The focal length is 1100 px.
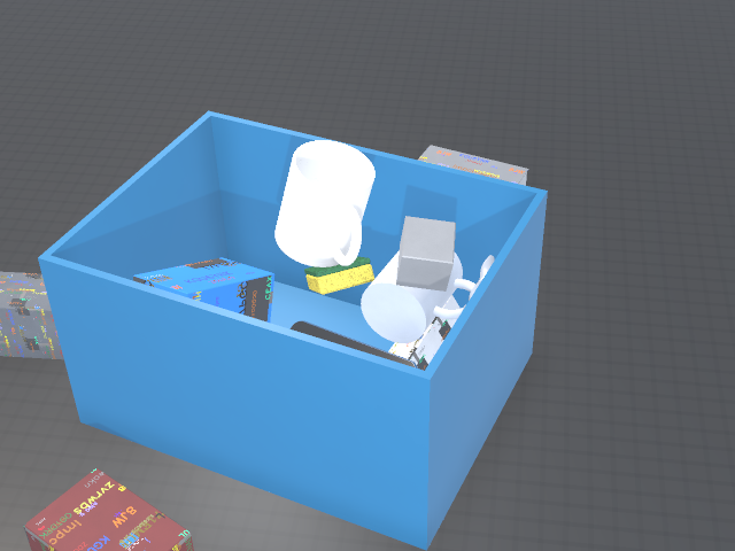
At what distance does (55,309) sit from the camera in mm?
1070

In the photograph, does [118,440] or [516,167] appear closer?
[118,440]

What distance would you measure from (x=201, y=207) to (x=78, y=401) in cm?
26.6

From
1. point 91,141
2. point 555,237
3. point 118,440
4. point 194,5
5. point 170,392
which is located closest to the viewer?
point 170,392

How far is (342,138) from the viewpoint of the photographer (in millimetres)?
1613

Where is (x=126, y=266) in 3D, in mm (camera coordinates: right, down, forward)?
(-254, -9, 1160)

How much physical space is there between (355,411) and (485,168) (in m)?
0.613

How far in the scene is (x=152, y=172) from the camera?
3.799ft

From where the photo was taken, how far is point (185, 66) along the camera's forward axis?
1.802m

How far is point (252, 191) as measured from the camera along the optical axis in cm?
127.6

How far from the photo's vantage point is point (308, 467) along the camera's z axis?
1.036m

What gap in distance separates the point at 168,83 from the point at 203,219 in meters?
0.549

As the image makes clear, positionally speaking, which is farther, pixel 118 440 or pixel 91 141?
pixel 91 141

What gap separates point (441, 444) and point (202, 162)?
0.461 m

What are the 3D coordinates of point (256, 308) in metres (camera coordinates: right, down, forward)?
(-0.117, 0.035, 1.161)

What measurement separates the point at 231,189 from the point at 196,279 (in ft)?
0.666

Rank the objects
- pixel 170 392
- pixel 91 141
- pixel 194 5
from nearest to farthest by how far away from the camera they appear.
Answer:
pixel 170 392 → pixel 91 141 → pixel 194 5

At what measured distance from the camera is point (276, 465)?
1.057m

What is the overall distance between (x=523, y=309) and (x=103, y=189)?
666 millimetres

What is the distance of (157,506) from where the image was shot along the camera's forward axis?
107.8 centimetres

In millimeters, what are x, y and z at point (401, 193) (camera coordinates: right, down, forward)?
(36, -88, 1179)

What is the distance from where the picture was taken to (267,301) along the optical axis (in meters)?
1.173
